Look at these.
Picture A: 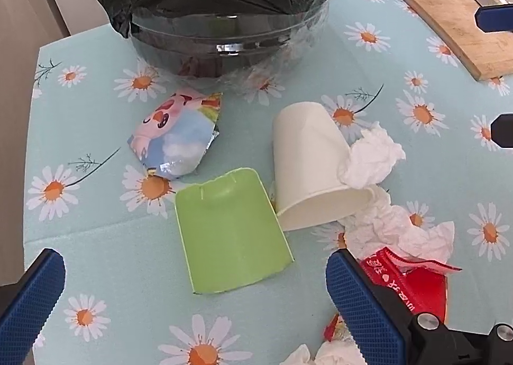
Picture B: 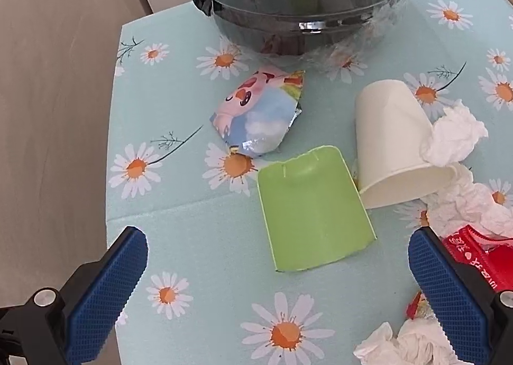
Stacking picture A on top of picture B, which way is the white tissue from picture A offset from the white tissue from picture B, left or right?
left

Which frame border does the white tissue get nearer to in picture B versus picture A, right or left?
right

